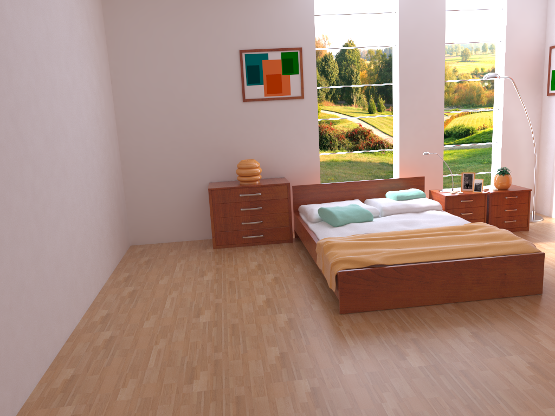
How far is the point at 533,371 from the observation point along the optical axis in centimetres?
239

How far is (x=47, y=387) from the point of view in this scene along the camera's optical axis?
98.2 inches

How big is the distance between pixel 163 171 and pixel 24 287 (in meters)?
2.70

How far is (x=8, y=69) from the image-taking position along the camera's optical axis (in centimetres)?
247

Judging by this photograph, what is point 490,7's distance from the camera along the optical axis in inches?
267

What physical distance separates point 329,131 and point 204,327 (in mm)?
4777

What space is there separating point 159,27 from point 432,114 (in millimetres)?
3005

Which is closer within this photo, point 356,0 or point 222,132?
point 222,132

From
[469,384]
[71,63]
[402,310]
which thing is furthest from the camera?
[71,63]

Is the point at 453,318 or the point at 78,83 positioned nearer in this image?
the point at 453,318

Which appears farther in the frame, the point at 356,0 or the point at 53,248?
the point at 356,0

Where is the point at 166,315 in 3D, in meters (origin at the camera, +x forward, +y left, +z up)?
(3.30, 0.76, -0.74)

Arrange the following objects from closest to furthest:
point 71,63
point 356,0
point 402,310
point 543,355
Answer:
point 543,355, point 402,310, point 71,63, point 356,0

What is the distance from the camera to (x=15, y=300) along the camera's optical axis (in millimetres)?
2345

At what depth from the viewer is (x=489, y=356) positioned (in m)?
2.55

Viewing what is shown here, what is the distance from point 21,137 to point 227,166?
267 centimetres

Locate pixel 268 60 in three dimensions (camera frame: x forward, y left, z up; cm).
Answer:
(494, 9, 151)

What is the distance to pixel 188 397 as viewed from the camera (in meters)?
2.33

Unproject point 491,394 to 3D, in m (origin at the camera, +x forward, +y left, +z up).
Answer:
(2.22, -0.99, -0.86)

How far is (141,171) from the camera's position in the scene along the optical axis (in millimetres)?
5013

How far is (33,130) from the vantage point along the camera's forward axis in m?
2.74

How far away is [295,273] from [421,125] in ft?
7.88

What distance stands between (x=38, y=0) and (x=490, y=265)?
3.36 m
